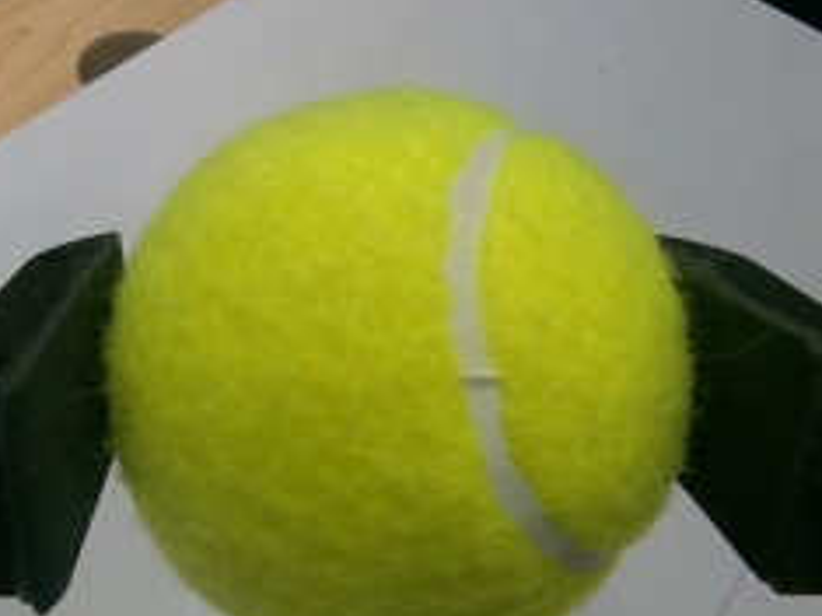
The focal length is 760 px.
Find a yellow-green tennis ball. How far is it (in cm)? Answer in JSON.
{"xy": [400, 376], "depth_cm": 7.4}
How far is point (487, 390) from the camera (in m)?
0.075
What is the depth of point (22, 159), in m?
0.288
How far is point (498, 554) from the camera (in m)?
0.078
